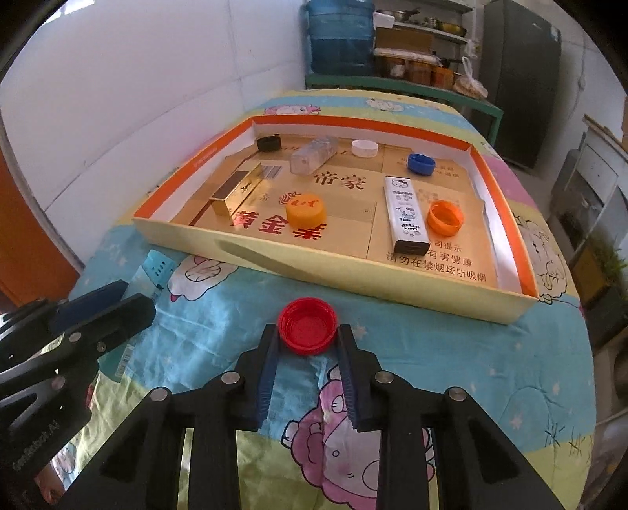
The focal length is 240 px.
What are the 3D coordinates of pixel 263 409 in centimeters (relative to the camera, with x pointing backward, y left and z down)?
(-7.6, 1.7, 5.1)

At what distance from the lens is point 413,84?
25.40 inches

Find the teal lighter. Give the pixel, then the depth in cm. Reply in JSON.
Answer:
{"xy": [151, 283], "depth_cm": 11.5}

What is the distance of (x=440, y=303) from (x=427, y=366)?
0.120 ft

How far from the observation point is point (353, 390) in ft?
0.26

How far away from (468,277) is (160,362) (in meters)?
0.21

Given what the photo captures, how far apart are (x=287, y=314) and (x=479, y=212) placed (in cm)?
19.5

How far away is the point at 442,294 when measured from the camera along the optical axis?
11.7 cm

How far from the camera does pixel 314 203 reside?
0.18 meters

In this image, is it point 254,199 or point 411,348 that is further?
point 254,199

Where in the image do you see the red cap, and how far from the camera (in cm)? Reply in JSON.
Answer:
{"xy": [308, 330], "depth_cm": 12.6}

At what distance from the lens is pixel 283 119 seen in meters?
0.28

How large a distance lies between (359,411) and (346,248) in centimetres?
11.4

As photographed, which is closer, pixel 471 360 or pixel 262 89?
pixel 471 360

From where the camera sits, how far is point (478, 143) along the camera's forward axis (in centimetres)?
30.8

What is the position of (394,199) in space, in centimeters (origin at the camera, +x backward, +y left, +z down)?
(-17.4, -6.6, -5.3)

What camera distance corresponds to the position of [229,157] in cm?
26.2

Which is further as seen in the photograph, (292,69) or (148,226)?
(292,69)

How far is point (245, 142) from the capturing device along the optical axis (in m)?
0.29
